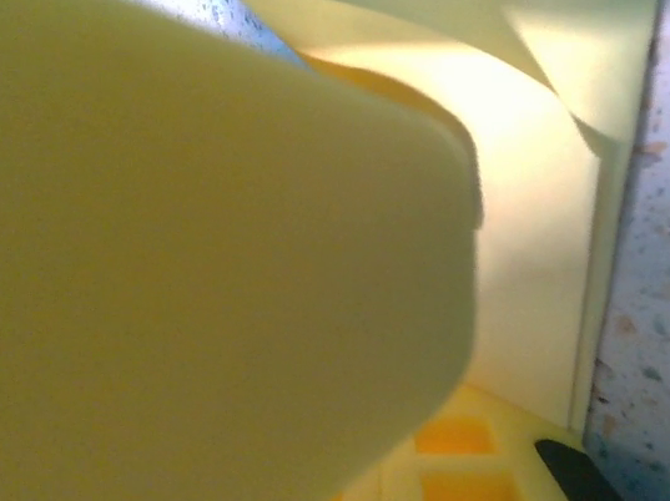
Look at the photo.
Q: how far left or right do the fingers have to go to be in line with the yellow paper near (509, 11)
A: 1.5 centimeters right.
